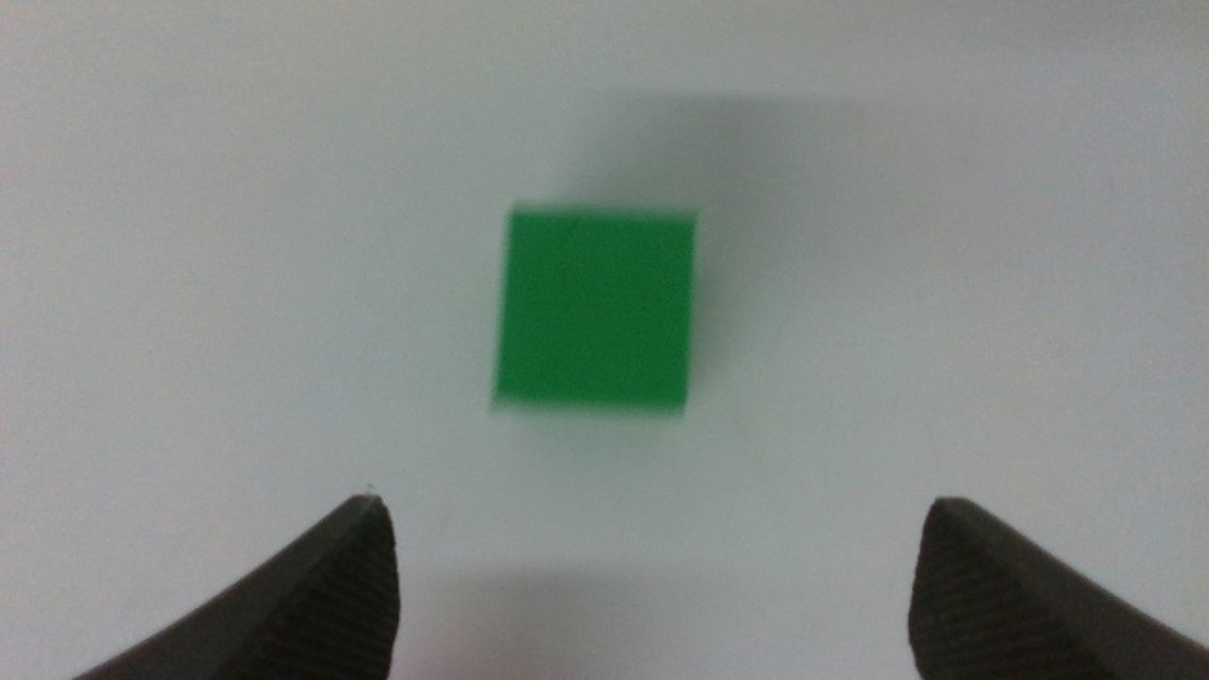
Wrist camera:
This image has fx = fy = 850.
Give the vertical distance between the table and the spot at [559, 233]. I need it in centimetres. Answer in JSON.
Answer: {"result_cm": 5.2}
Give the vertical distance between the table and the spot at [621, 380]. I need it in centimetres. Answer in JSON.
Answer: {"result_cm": 4.9}
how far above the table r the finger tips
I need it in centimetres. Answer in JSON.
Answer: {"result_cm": 14.2}
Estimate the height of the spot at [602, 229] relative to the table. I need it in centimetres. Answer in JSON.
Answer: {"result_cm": 5.3}
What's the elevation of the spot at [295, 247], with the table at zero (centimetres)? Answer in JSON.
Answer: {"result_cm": 0.0}
